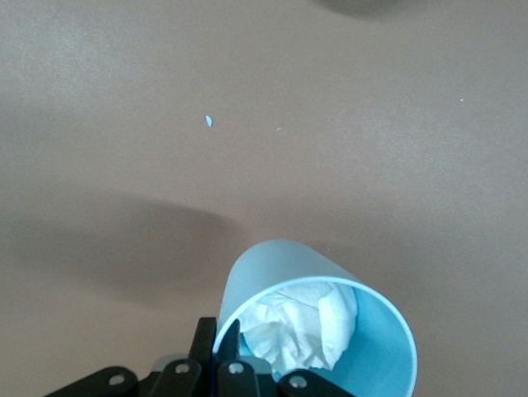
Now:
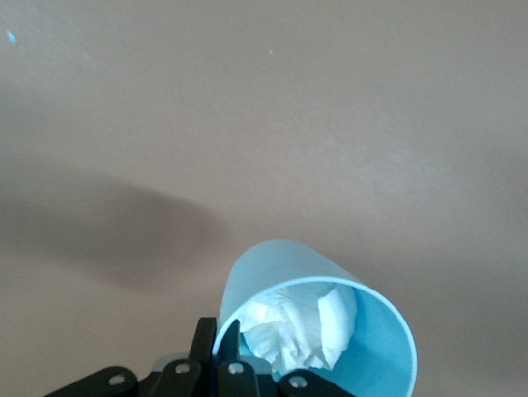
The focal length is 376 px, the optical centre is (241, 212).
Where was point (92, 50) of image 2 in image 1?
[288, 124]
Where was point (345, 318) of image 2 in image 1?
moved
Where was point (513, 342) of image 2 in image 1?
out of view
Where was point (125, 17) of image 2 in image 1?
[319, 88]
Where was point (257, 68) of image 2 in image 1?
[450, 120]
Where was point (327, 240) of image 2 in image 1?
[523, 285]
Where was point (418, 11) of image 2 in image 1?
out of view
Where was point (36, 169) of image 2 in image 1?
[236, 245]
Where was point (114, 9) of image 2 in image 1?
[308, 81]
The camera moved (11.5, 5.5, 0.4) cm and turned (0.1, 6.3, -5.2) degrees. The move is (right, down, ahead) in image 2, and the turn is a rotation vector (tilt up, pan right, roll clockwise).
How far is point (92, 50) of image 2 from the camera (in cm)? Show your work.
In image 1: (288, 124)
Lens distortion: small
Corrected for the turn = (288, 124) rotated by (-0.1, -6.3, 5.2) degrees = (254, 128)
Shift in x = 254 - 92 = 162 px
Pixels from centre = 254 - 241 = 13 px
Depth = (focal length × move right - pixels from centre × move ahead) / shift = (376 × 11.5 - 13 × 0.4) / 162 = (4324 - 5.2) / 162 = 4318.8 / 162 = 26.7 cm
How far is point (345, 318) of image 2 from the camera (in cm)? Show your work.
In image 1: it moved, so can't triangulate
Depth by eye ≈ 18.1 cm
